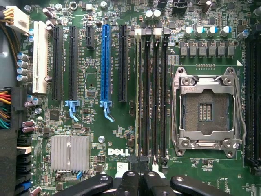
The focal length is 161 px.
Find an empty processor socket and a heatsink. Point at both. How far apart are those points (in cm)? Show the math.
Empty processor socket: pixel (206, 111), depth ≈ 18.6 cm
Heatsink: pixel (70, 153), depth ≈ 19.2 cm
Gap in the image plane ≈ 16.8 cm
Depth gap = 19.2 - 18.6 = 0.6 cm
Straight-line distance = √(gap in the image plane² + depth gap²) = √(16.8² + 0.6²) = 16.8 cm
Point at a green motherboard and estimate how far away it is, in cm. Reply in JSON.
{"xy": [122, 135], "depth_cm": 19.5}
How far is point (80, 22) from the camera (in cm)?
20.2
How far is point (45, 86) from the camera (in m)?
0.20
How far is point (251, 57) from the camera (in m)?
0.18
